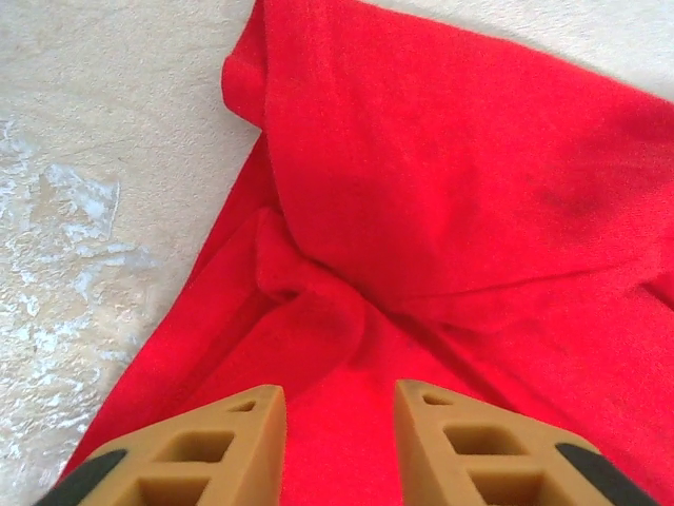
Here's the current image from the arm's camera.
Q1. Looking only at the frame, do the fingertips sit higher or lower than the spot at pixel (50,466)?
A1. higher

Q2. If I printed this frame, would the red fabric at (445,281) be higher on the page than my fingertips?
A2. yes

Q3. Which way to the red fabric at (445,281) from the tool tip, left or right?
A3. right

